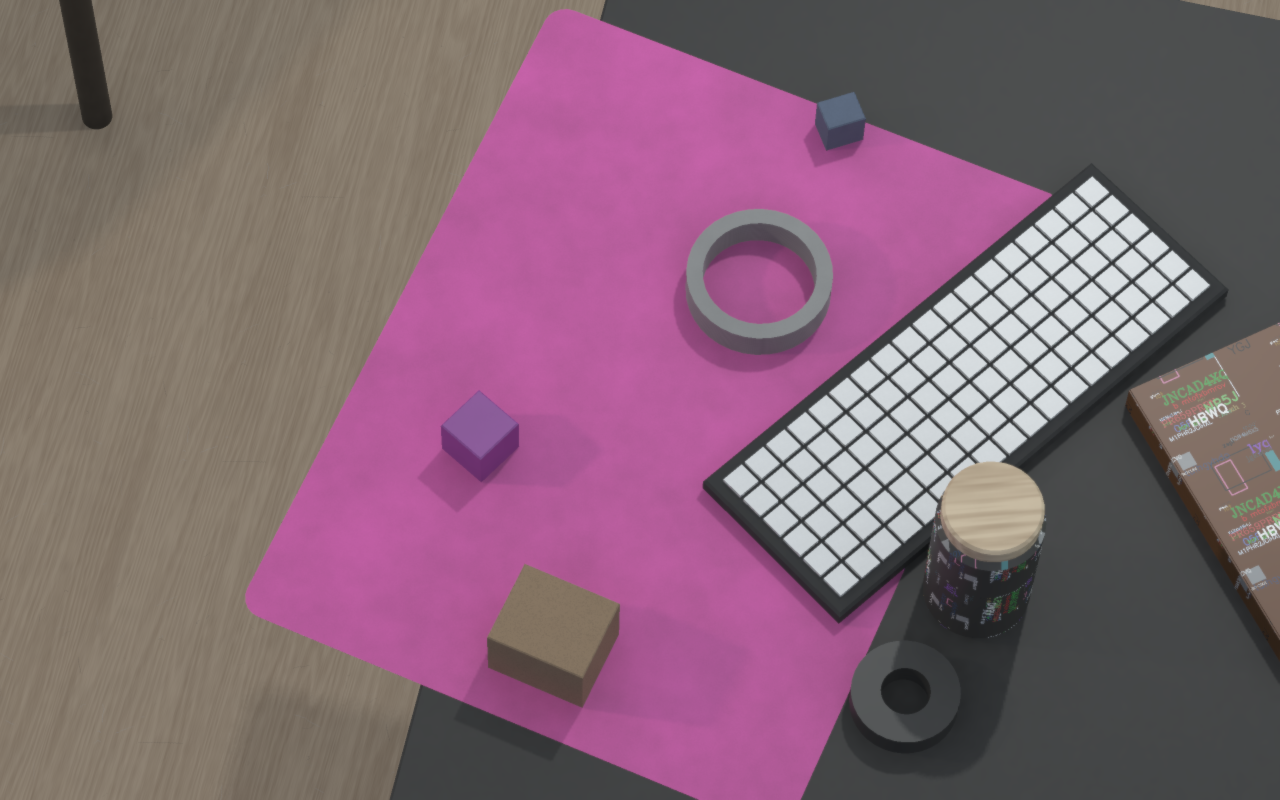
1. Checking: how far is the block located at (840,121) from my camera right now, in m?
2.98 meters
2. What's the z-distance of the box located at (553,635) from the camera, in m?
2.79 meters
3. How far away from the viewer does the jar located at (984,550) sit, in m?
2.73 meters
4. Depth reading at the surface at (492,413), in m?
2.88 meters
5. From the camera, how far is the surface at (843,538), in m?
2.86 meters
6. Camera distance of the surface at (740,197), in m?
2.99 meters
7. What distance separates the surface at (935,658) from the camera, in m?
2.82 meters
